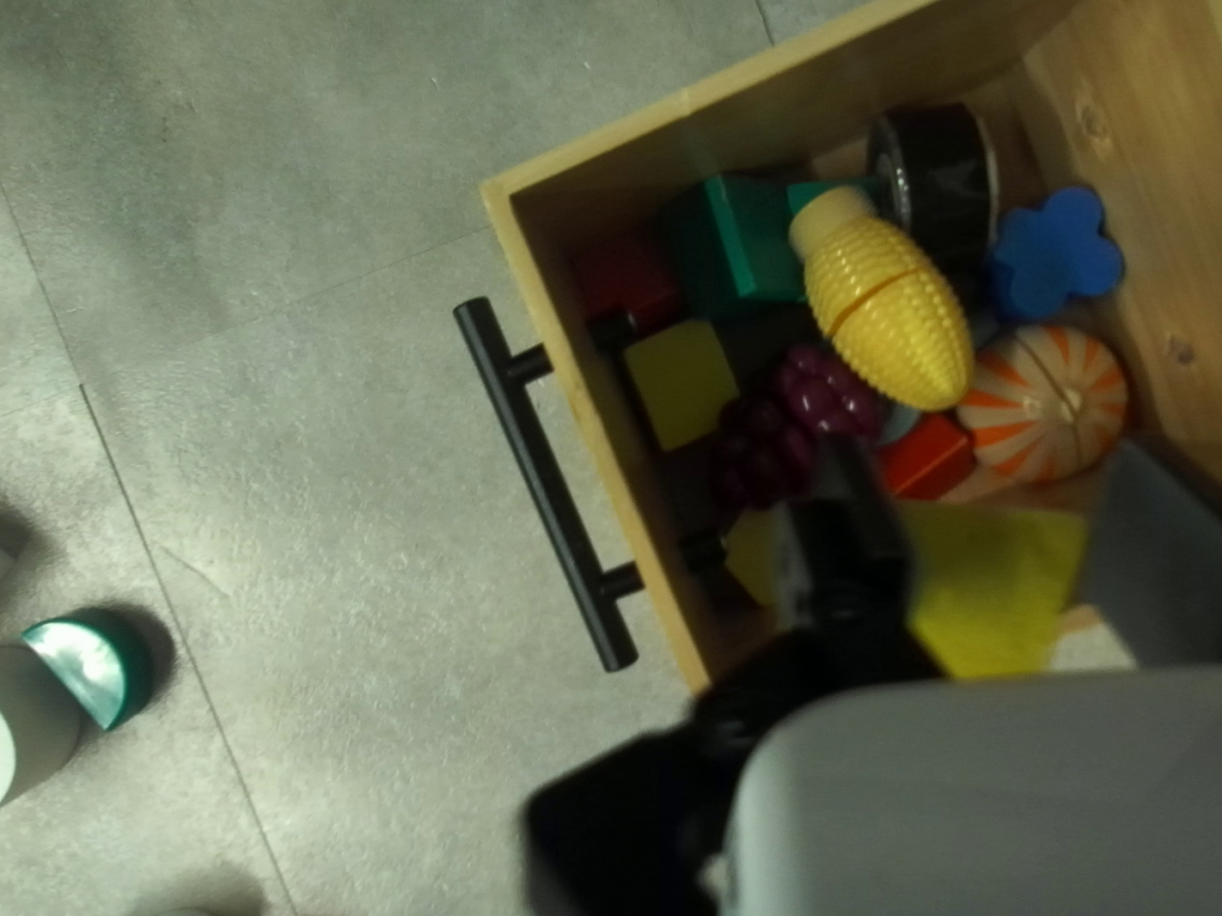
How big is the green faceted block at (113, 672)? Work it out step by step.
Real size: about 4.8 cm
Opposite edges: (63, 616), (143, 707)
Size in the image = sqrt((143 - 63)^2 + (707 - 616)^2) = 121 px
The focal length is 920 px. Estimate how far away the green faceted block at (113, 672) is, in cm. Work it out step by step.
Distance = focal length * real size / size in the image = 920 * 4.8 / 121 = 36.5 cm
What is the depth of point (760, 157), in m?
0.296
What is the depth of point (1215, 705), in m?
0.079
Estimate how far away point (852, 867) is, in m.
0.068
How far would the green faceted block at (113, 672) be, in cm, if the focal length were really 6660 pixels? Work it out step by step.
Distance = focal length * real size / size in the image = 6660 * 4.8 / 121 = 264.2 cm
